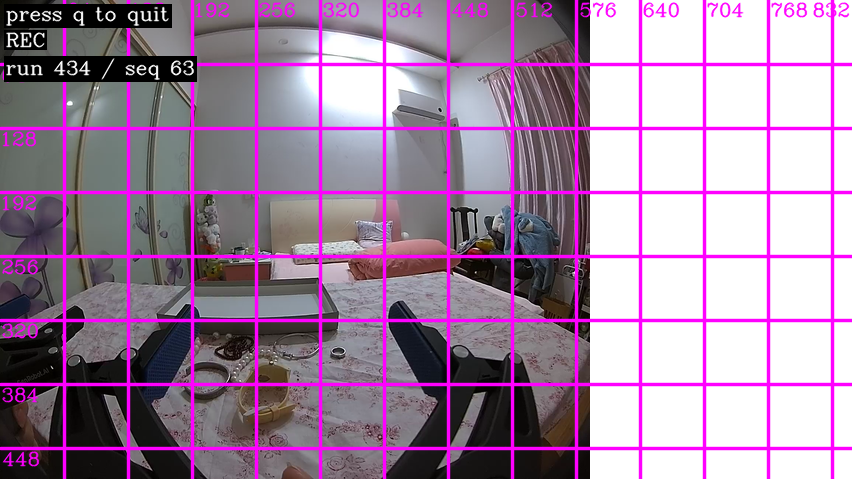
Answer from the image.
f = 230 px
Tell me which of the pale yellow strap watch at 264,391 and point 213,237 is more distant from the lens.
point 213,237
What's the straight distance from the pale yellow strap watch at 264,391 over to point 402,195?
around 2.74 meters
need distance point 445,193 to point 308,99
around 2.15 meters
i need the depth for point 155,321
around 0.38 meters
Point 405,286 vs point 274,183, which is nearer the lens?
point 405,286
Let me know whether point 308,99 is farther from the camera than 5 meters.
no
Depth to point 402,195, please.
around 2.51 meters
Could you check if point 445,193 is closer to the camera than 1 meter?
no
